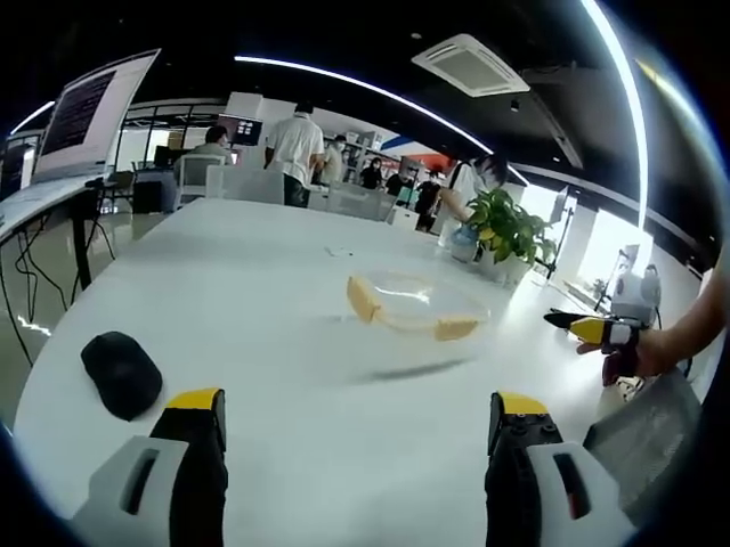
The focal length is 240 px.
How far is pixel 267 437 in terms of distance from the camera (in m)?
0.14

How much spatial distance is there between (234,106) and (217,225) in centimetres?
533.2

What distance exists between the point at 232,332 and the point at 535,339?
1.842 feet

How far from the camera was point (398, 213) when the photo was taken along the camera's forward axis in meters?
3.22

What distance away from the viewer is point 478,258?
92.0 cm

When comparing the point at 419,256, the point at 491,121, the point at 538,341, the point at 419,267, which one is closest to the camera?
the point at 538,341

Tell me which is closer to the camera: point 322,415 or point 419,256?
point 322,415

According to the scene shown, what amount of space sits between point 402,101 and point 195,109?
14.745ft

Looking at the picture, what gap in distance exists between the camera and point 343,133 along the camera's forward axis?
201.27 inches

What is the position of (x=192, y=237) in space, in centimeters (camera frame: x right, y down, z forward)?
(-37.0, -9.9, 43.0)

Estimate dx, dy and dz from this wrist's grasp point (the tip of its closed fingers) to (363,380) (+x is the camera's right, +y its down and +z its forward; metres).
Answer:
(0.005, 0.046, 0.102)

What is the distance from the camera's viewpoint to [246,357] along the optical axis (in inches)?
8.20

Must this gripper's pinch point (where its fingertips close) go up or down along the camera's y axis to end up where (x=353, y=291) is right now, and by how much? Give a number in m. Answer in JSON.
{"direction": "up", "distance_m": 0.042}

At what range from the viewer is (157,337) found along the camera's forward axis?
0.18 m

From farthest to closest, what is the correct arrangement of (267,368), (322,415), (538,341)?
1. (538,341)
2. (267,368)
3. (322,415)

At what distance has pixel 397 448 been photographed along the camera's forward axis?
0.528 feet

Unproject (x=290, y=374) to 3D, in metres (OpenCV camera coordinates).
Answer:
(-0.066, 0.085, 0.207)

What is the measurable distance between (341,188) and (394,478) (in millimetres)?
2165

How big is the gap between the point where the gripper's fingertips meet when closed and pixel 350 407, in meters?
0.09

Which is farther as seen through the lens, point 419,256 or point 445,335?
point 419,256

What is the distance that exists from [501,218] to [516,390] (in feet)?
2.12

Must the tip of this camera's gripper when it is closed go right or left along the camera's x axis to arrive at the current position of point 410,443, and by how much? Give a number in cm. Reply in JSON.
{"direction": "right", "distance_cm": 4.4}

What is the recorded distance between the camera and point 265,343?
0.23 meters

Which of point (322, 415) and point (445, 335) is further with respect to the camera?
point (445, 335)

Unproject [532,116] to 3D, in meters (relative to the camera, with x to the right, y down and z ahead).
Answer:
(2.804, -2.719, 2.482)

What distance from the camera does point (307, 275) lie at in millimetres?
416

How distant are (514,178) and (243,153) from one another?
624.5 cm
